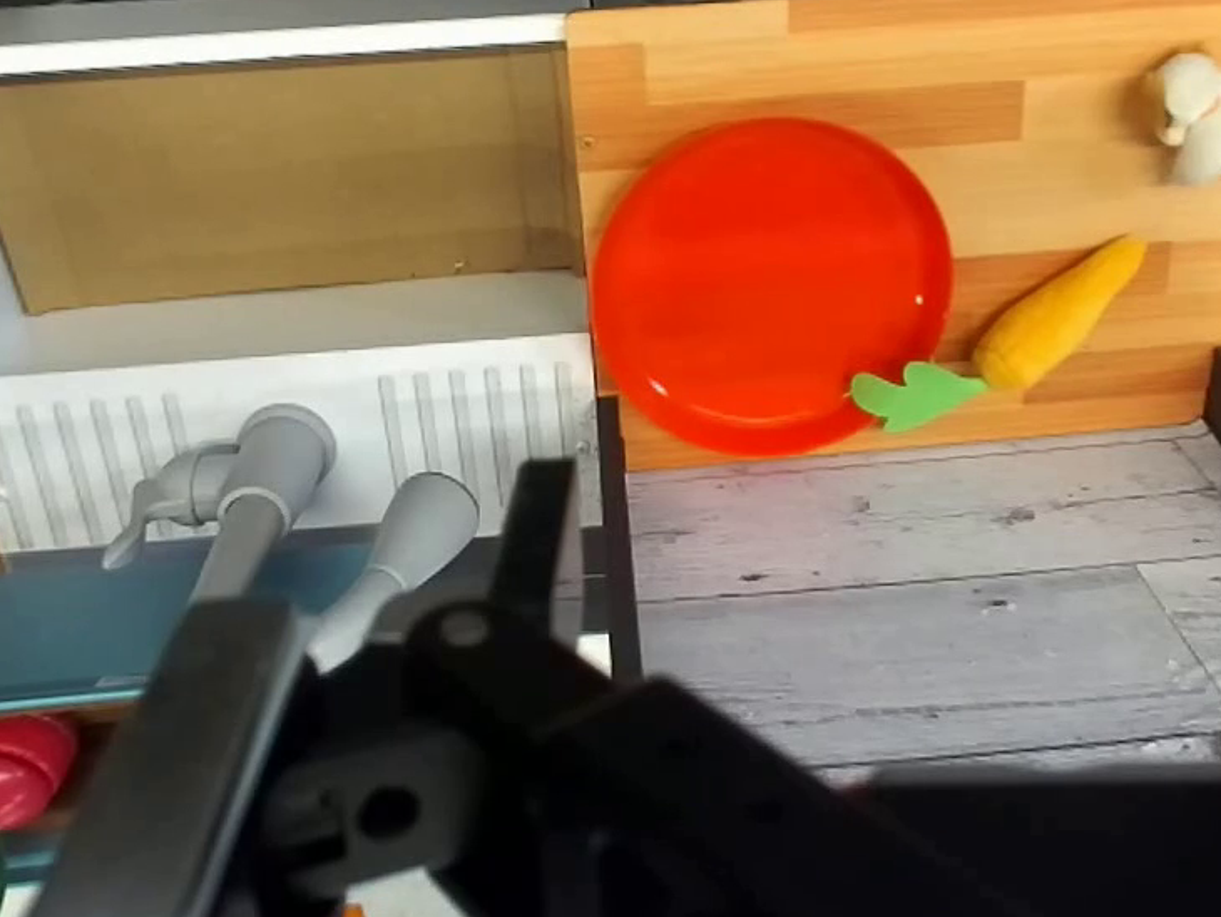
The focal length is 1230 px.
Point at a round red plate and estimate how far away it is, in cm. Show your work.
Position in the image: (766, 288)
Endpoints: (589, 298), (953, 277)
Apparent span = √((953 − 589)² + (298 − 277)²) = 365 px
Physical span ≈ 18.8 cm
Depth = focal length × physical span ÷ apparent span = 1230 × 18.8 ÷ 365 = 63.4 cm
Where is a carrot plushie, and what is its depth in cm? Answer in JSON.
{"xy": [1062, 313], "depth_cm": 64.1}
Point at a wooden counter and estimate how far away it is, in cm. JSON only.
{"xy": [875, 42], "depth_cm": 59.2}
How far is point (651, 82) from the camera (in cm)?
59.1
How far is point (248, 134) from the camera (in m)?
0.657
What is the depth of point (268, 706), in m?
0.096
